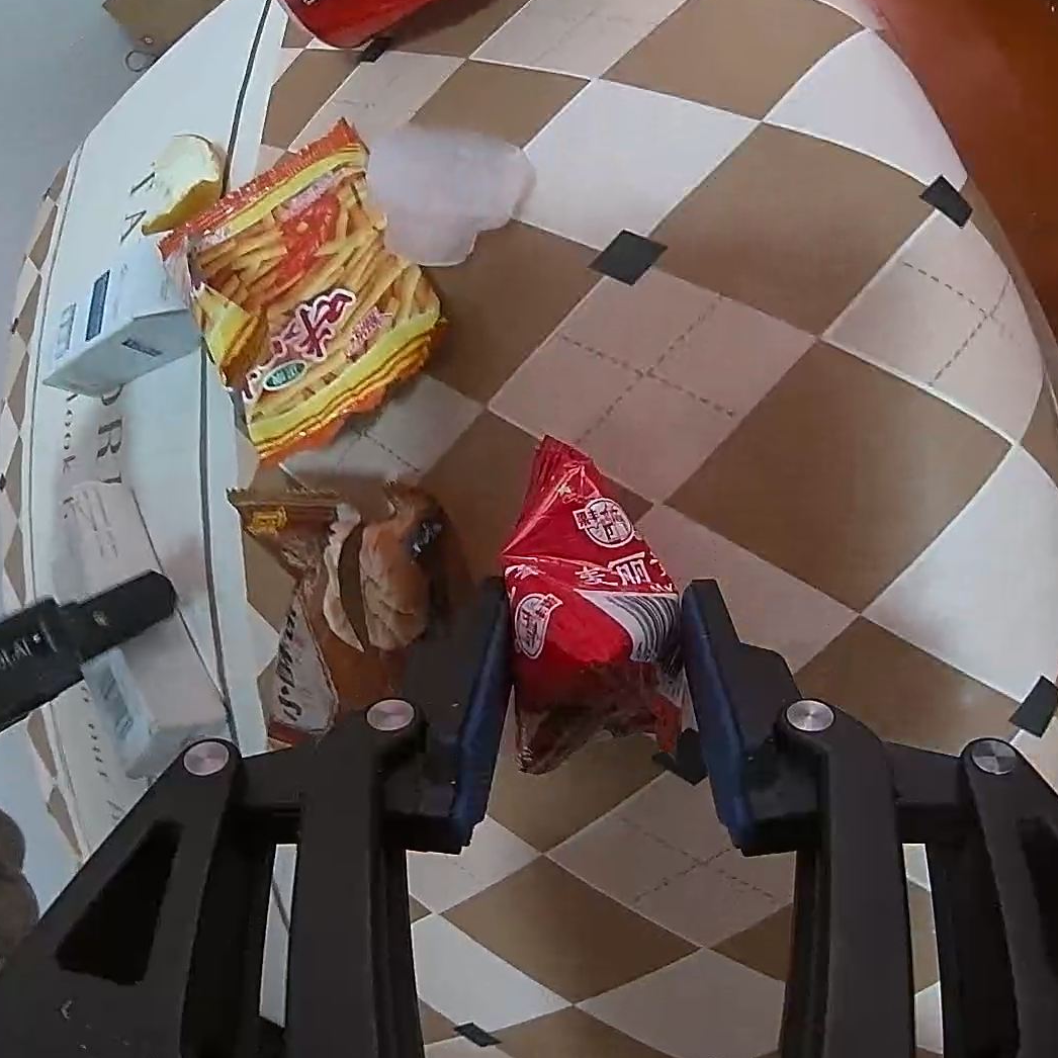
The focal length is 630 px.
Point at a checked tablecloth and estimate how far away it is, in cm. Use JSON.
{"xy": [806, 257], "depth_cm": 13.2}
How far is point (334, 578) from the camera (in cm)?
13.7
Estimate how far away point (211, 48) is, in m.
0.252
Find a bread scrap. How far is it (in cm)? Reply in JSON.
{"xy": [189, 171], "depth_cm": 21.3}
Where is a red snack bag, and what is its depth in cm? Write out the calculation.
Pixel: (589, 560)
Edges: (508, 608), (680, 592)
Apparent size = sqrt((680 - 508)^2 + (608 - 592)^2) = 173 px
Physical size ≈ 3.1 cm
Depth = focal length * physical size / apparent size = 630 * 3.1 / 173 = 11.3 cm
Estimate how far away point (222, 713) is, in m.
0.180
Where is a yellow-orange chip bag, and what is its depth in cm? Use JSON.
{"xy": [311, 297], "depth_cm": 16.7}
